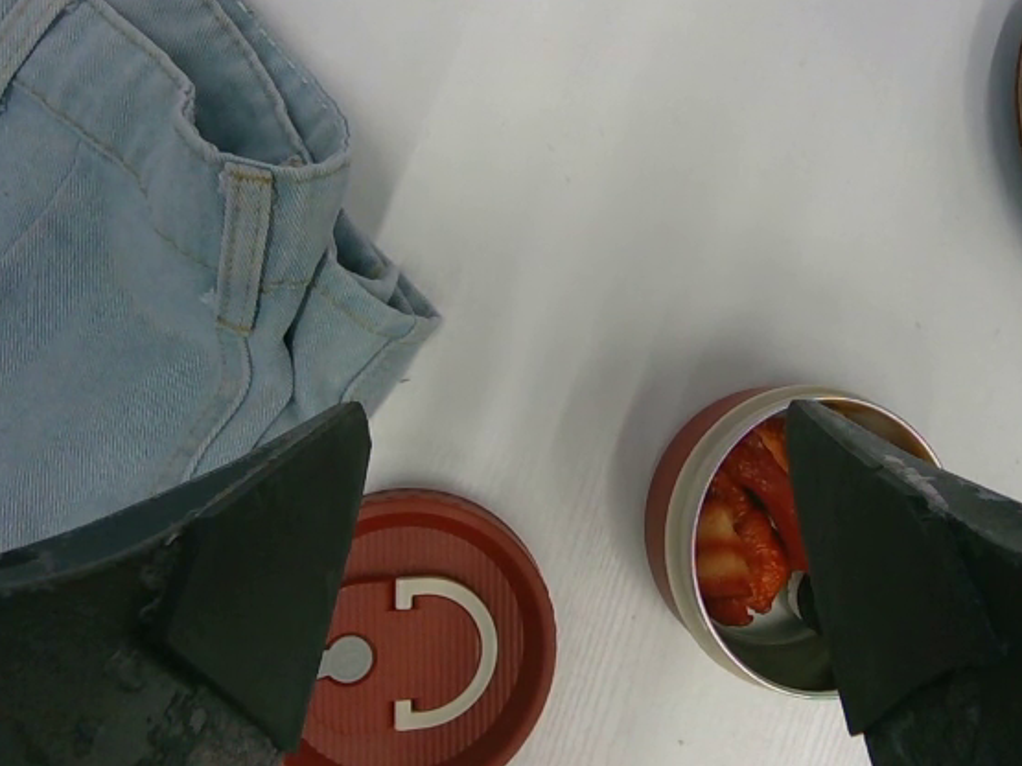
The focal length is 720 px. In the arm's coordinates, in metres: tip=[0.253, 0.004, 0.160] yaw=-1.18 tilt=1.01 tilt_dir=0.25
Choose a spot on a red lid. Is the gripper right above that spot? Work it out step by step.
Red lid: pixel (439, 656)
Going straight down, the gripper lands at: (500, 412)
Gap right in the picture ~ -0.024 m
Gap up in the picture ~ -0.089 m
Picture right, in the arm's axes = (cos(yaw), sin(yaw)) = (cos(-1.18), sin(-1.18)) = (0.381, -0.925)
Picture up, in the arm's axes = (-sin(yaw), cos(yaw)) = (0.925, 0.381)
Move = gap right * picture right + gap up * picture up = -0.024 * (0.381, -0.925) + (-0.089) * (0.925, 0.381) = (-0.091, -0.012) m
New position = tip + move = (0.253, 0.004) + (-0.091, -0.012) = (0.162, -0.008) m
Distance to move = sqrt((-0.091)**2 + (-0.012)**2) = 0.092 m
Lined up (within 0.02 m)? 0.092 >= 0.02, so no
